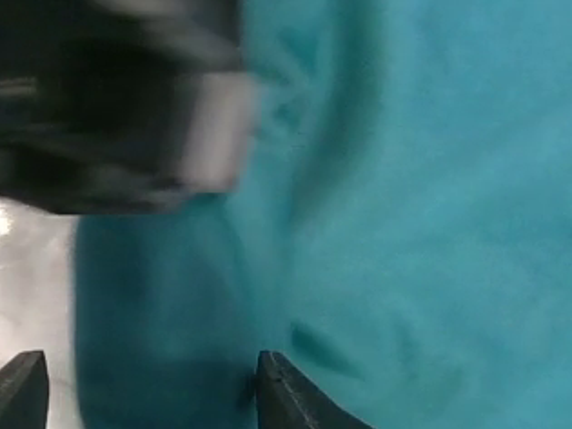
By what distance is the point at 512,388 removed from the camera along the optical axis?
7.67 inches

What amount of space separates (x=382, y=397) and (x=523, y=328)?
0.133ft

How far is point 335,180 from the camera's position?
17.8 centimetres

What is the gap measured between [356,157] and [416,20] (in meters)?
0.034

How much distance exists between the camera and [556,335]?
7.68 inches

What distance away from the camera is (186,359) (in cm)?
16.1

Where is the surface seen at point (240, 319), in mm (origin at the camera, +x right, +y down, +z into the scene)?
(-11, 25, 168)

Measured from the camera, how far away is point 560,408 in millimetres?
199

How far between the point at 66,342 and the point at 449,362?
0.099 m

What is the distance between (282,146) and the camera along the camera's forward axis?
17.5 centimetres

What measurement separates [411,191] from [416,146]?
0.036 ft

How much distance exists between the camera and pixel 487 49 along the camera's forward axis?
0.182 m

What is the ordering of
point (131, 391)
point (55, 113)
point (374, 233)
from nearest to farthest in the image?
point (55, 113)
point (131, 391)
point (374, 233)

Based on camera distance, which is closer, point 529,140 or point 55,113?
point 55,113

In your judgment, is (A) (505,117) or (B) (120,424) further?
(A) (505,117)

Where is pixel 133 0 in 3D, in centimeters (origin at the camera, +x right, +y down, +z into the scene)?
(-1.0, -1.4, 4.7)

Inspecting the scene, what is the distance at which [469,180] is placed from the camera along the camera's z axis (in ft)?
0.606

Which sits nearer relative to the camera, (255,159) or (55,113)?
(55,113)

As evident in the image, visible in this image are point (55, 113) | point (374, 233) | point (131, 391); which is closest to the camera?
point (55, 113)

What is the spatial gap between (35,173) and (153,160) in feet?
0.051

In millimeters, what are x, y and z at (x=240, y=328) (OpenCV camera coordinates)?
(-11, 27, 168)

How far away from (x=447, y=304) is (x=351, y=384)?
3.2cm

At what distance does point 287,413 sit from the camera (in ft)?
0.354
